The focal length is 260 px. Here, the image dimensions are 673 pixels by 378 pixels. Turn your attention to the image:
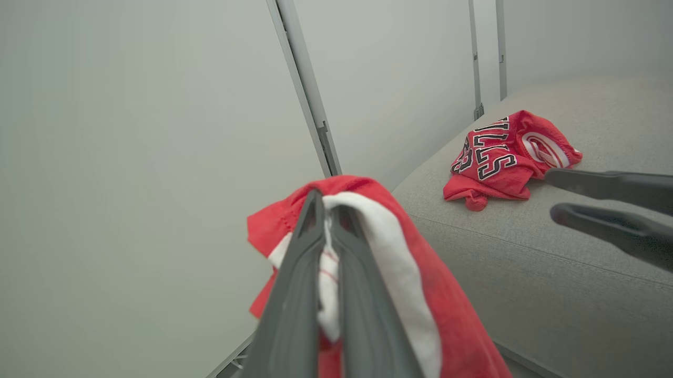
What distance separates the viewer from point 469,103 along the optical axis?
1.412 meters

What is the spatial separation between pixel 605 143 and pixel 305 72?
0.688 metres

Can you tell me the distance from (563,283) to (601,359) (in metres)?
0.116

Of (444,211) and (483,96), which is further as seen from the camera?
(483,96)

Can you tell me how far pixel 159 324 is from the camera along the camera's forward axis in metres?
0.529

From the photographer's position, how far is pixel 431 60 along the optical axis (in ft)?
3.601

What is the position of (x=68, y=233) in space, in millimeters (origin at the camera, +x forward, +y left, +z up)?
(417, 462, -92)

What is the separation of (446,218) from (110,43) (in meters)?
0.673

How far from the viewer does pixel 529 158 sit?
43.3 cm

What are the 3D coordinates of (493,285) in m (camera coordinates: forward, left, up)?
(0.408, -0.253, -0.170)

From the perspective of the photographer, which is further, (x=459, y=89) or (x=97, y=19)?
(x=459, y=89)

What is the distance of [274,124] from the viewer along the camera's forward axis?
66.3cm

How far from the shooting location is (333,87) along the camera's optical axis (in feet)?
2.534

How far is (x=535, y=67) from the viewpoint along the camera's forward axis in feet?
3.702

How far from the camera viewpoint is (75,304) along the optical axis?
0.431m

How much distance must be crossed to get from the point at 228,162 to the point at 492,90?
4.699ft

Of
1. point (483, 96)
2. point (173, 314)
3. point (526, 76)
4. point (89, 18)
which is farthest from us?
point (483, 96)

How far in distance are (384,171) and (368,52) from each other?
0.428 metres

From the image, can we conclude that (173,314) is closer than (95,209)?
No

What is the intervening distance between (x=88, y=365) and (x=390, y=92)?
42.40 inches

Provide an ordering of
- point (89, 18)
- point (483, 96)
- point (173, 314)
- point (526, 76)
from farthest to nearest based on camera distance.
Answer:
point (483, 96) > point (526, 76) > point (173, 314) > point (89, 18)

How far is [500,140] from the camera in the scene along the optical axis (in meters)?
0.448

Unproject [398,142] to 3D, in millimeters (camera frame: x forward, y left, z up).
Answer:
(1029, -245, 153)
